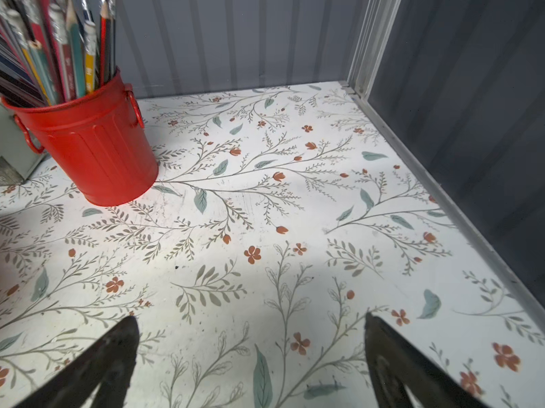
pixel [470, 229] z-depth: 31 centimeters
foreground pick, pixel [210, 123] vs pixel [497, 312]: Pixel [497, 312]
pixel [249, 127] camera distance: 35 centimeters
